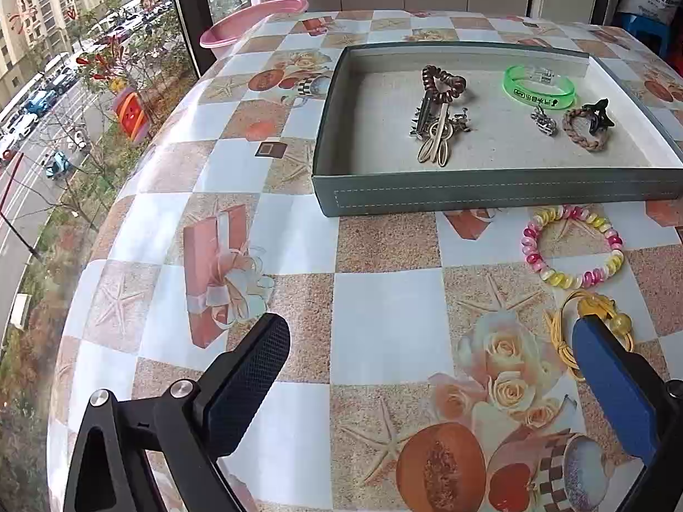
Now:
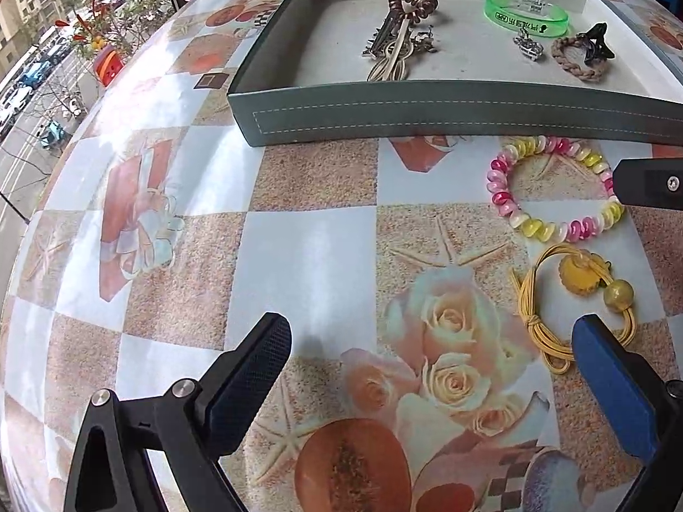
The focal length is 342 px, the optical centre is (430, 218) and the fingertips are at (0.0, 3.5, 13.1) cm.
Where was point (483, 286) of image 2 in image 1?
[525, 323]
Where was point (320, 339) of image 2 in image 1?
[409, 369]
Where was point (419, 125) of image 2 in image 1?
[467, 202]
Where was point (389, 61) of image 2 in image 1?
[434, 141]
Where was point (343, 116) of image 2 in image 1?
[408, 196]
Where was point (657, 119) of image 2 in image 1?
[649, 182]
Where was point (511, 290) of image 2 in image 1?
[545, 325]
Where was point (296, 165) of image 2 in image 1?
[370, 234]
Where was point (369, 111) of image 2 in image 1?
[428, 192]
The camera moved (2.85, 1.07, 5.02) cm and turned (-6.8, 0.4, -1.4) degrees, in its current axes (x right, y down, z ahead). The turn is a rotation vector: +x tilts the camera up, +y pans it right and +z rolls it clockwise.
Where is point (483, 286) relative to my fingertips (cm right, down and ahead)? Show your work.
Same point in image 1: (525, 323)
Lens distortion: too large to triangulate
Depth by eye ≈ 13.2 cm
Right of the camera = (x − centre x) × depth / focal length = (483 − 430) × 13.2 / 342 = 2.0 cm
Down from the camera = (y − centre y) × depth / focal length = (286 − 218) × 13.2 / 342 = 2.6 cm
Offset = (right, down, depth) − fingertips = (2.0, 2.6, 13.2) − (0.0, 3.5, 13.1) = (2.0, -0.9, 0.1) cm
Is that point where the fingertips would close? maybe
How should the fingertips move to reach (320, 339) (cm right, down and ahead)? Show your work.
Same point in image 1: (409, 369)
Lens distortion: too large to triangulate
Depth by eye ≈ 11.7 cm
Right of the camera ≈ -4.1 cm
Down from the camera ≈ 4.5 cm
Offset = (right, down, depth) − fingertips = (-4.1, 4.5, 11.7) − (0.0, 3.5, 13.1) = (-4.1, 1.0, -1.4) cm
Is that point where the fingertips would close? maybe
